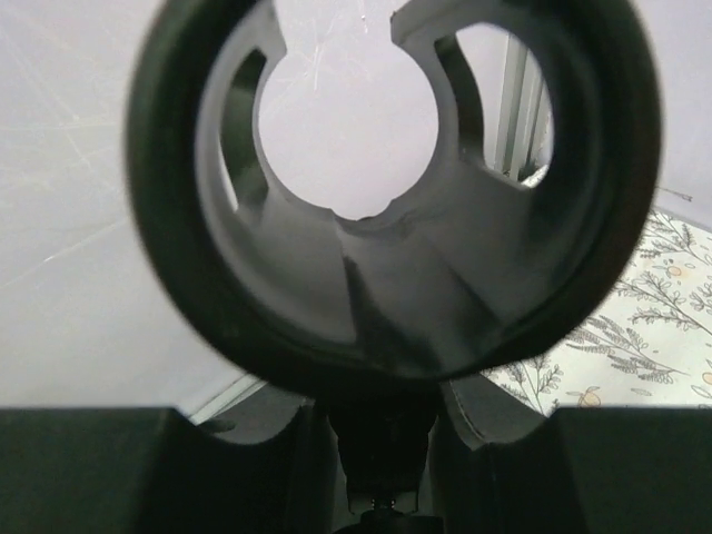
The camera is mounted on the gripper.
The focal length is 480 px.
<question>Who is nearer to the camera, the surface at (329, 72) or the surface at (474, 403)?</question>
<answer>the surface at (474, 403)</answer>
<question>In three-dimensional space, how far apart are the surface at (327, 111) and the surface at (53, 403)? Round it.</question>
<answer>about 0.21 metres</answer>
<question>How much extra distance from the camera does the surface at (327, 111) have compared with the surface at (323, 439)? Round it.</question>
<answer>about 0.20 metres</answer>
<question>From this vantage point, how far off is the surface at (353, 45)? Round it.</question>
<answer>about 0.28 metres</answer>
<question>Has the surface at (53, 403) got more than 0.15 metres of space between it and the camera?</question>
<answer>yes</answer>
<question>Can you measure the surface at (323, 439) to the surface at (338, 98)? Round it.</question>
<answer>about 0.24 metres</answer>
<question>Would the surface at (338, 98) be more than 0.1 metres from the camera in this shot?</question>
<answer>yes</answer>
